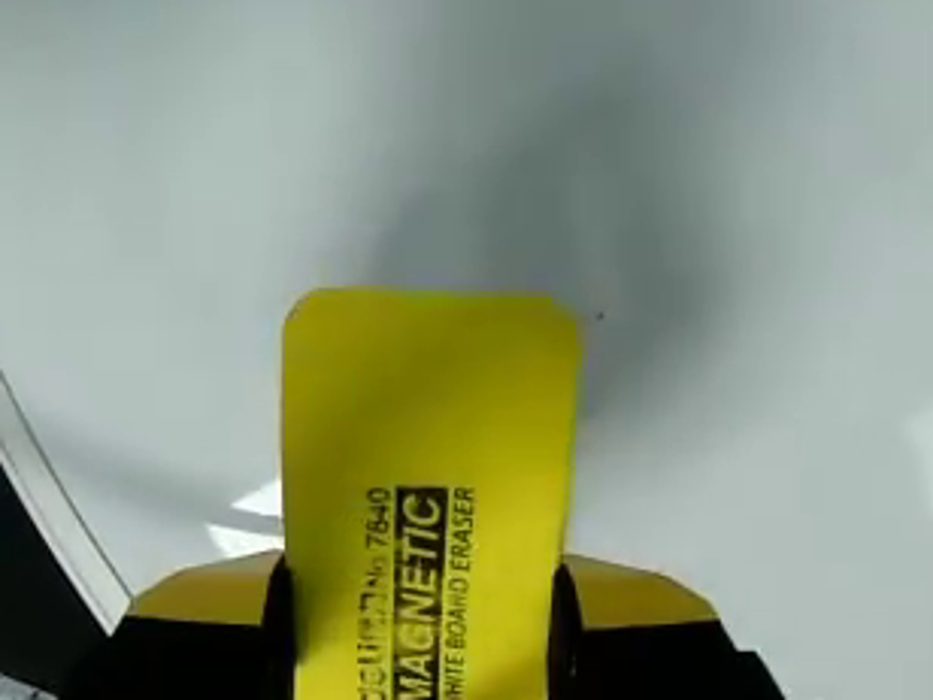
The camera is 165 mm above the tabletop.
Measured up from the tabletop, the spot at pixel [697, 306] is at 0 mm.
